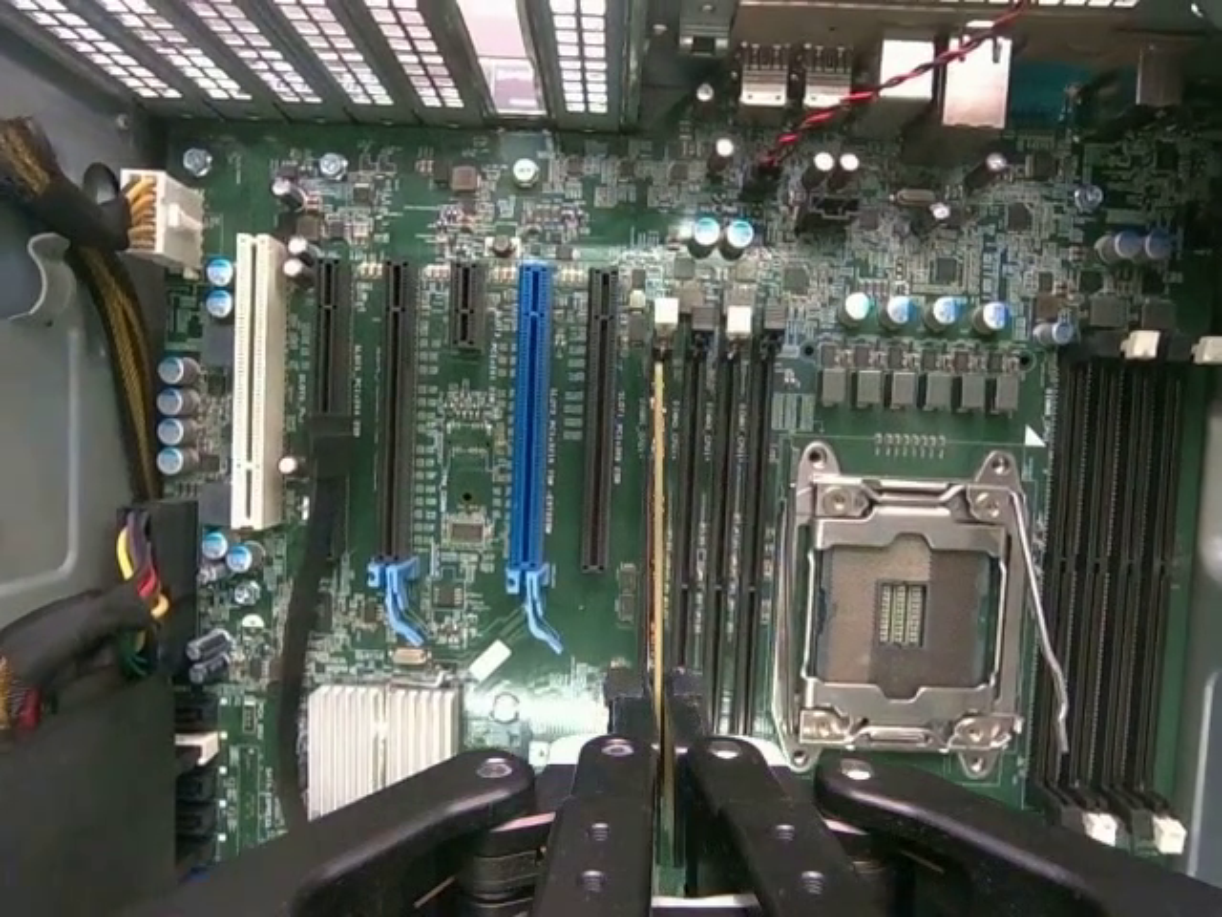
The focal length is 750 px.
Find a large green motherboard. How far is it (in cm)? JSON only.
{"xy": [913, 400], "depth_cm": 22.7}
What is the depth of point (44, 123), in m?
0.19
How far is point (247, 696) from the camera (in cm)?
23.6
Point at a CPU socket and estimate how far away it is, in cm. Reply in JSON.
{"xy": [905, 581], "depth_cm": 22.9}
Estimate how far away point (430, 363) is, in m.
0.23
